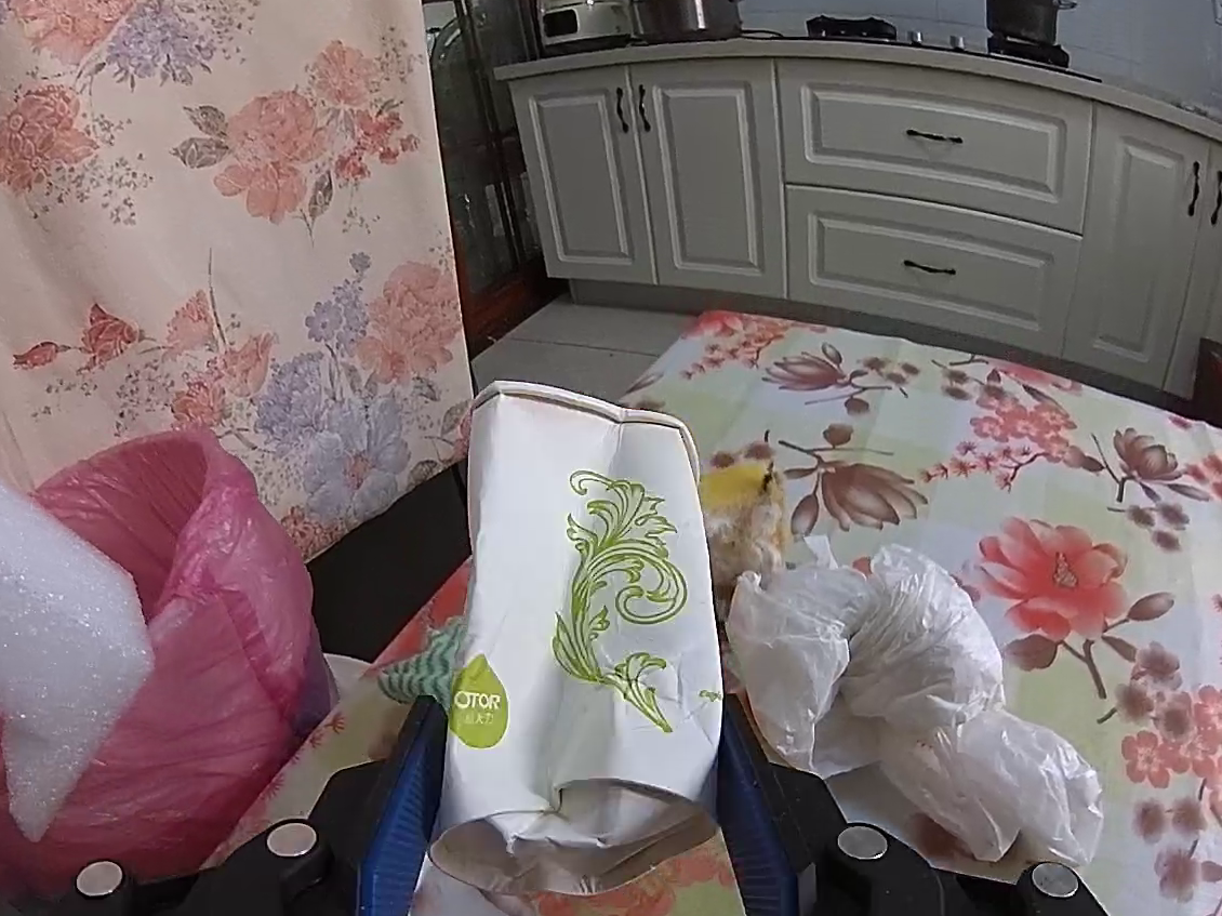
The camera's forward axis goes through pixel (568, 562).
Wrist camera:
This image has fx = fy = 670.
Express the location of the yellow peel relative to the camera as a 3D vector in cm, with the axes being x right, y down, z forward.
(5.7, -1.9, 22.7)
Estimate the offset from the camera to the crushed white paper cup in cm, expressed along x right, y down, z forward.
(0.1, 1.1, 11.3)
